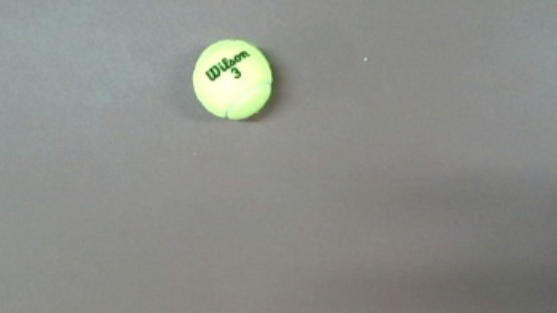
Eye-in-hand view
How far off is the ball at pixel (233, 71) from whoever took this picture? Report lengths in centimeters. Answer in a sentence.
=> From the viewpoint of this photo, the ball at pixel (233, 71) is 51.8 centimeters away.
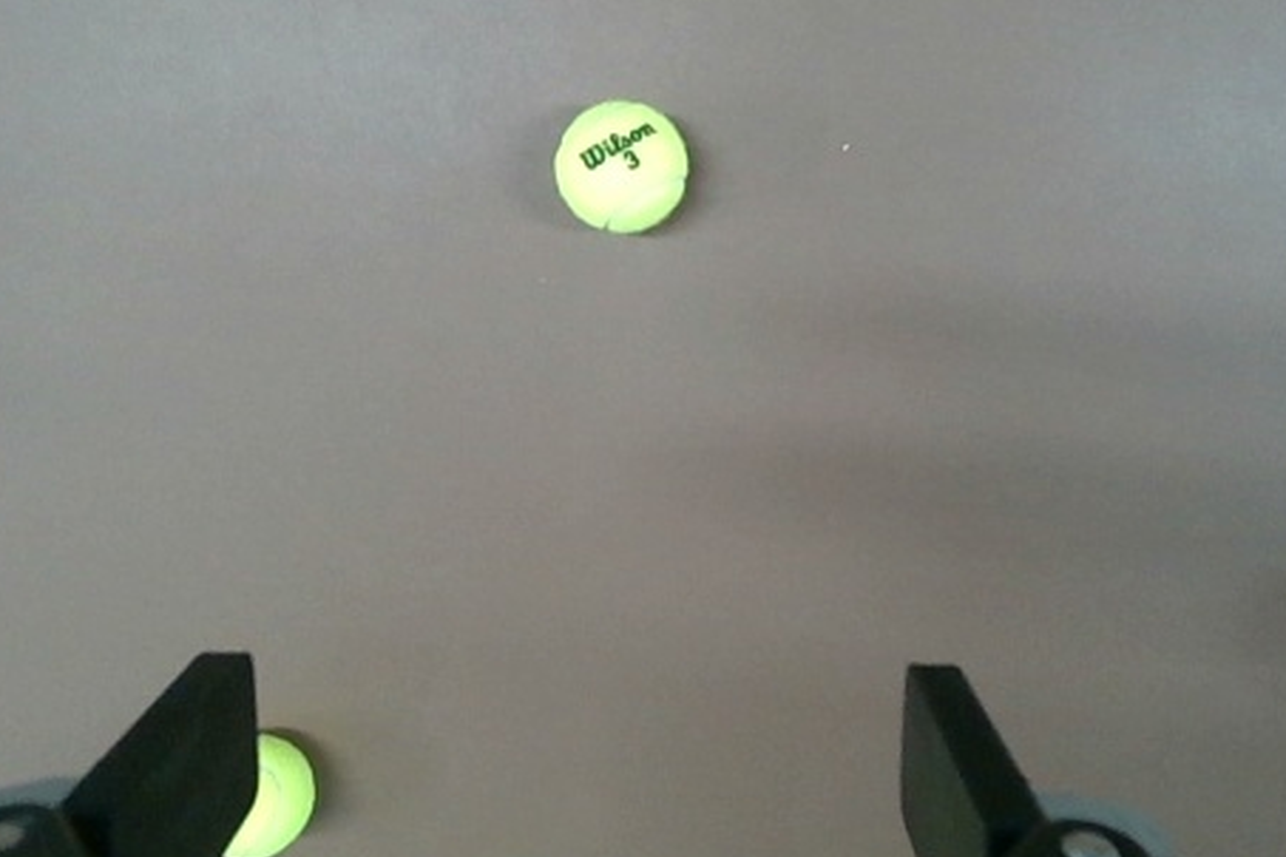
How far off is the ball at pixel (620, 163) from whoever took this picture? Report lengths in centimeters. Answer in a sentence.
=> From the viewpoint of this photo, the ball at pixel (620, 163) is 55.2 centimeters away.
